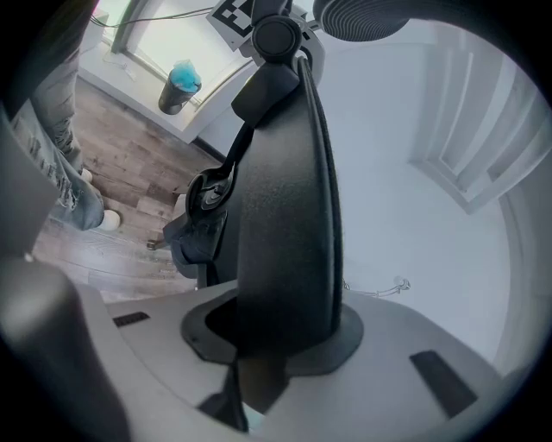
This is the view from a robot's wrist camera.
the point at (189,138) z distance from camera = 77.8 cm
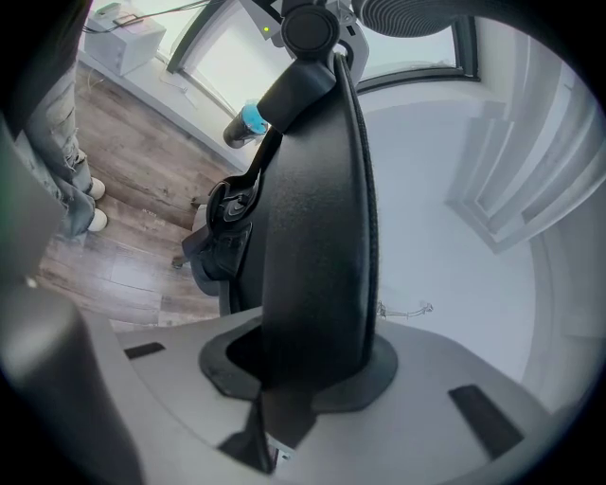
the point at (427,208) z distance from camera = 104.3 cm
